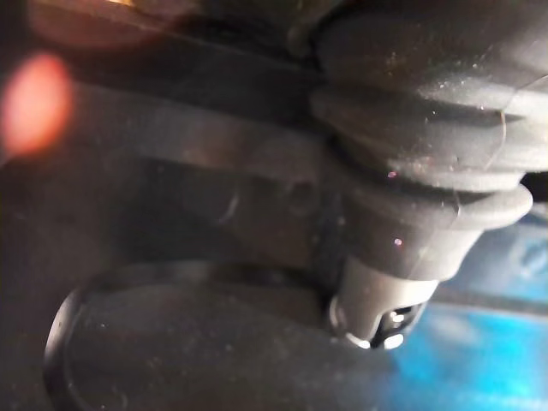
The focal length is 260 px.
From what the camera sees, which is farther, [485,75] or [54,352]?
[54,352]

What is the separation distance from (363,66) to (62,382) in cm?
16.3

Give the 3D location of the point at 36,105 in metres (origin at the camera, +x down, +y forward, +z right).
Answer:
(-0.051, 0.124, -0.117)

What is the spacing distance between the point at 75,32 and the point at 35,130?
49 millimetres

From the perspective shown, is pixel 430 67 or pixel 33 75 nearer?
pixel 430 67

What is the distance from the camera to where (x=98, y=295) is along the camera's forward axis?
0.381 feet

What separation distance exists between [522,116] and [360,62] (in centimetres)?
4.1

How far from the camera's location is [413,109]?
6.2 cm

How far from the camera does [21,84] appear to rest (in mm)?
121

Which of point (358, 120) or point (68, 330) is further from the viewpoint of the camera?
point (68, 330)

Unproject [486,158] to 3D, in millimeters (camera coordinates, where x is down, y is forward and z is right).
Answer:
(-13, 63, 50)

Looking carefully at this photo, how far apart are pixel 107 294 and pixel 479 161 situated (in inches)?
5.68

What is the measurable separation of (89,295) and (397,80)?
0.470 feet

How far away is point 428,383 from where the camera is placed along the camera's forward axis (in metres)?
0.12

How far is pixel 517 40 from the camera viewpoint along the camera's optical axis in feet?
0.18

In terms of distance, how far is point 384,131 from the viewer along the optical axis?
64mm

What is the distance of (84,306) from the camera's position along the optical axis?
115 mm

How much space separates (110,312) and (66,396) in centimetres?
3.8

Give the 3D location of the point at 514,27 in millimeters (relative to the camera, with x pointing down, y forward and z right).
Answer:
(-39, 54, 50)

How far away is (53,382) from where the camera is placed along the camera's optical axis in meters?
0.11

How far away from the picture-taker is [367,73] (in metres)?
0.07
